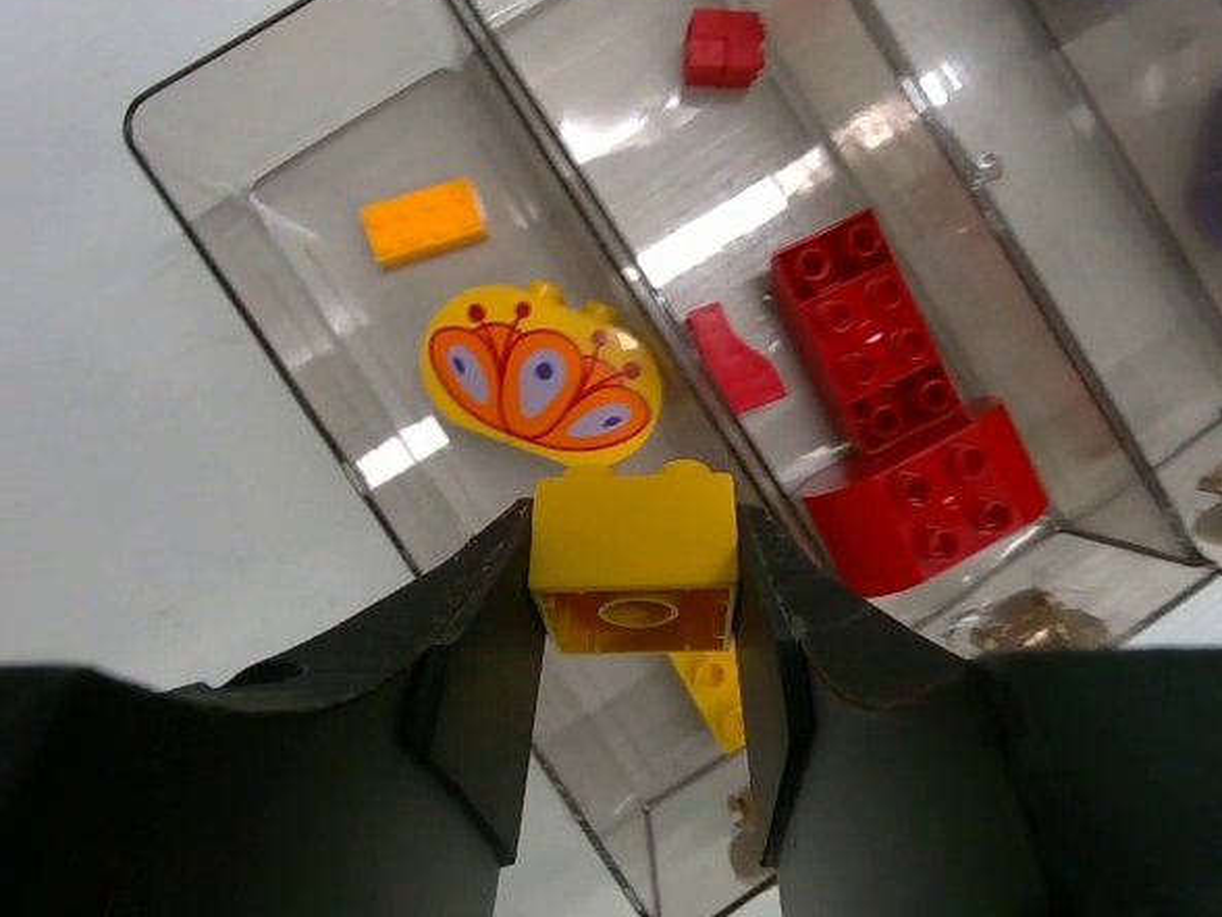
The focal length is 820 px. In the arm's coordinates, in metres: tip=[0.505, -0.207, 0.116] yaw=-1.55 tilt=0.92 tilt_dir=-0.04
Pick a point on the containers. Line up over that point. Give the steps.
Containers: at (310, 148)
Going straight down, the gripper lands at: (637, 518)
Error right in the image ~ -0.092 m
Error up in the image ~ 0.102 m
Image right, in the arm's axes = (cos(yaw), sin(yaw)) = (cos(-1.55), sin(-1.55)) = (0.021, -1.000)
Image up, in the arm's axes = (-sin(yaw), cos(yaw)) = (1.000, 0.021)
Move = error right * image right + error up * image up = -0.092 * (0.021, -1.000) + 0.102 * (1.000, 0.021) = (0.100, 0.094) m
New position = tip + move = (0.505, -0.207) + (0.100, 0.094) = (0.605, -0.113) m
Length of the move = sqrt(0.100**2 + 0.094**2) = 0.137 m
Lined up to begin with (within 0.02 m)? 0.137 >= 0.02, so no
